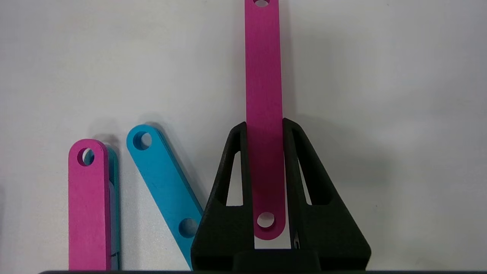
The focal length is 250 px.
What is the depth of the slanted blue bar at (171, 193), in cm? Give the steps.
True size ≈ 1.9 cm
Edges: (155, 202), (189, 184)
Size in the image = √((189 - 155)² + (202 - 184)²) = 38 px
Depth = focal length · true size / size in the image = 250 · 1.9 / 38 = 12.5 cm
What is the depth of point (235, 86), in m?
0.135
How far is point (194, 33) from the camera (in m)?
0.139
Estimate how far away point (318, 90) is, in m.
0.131
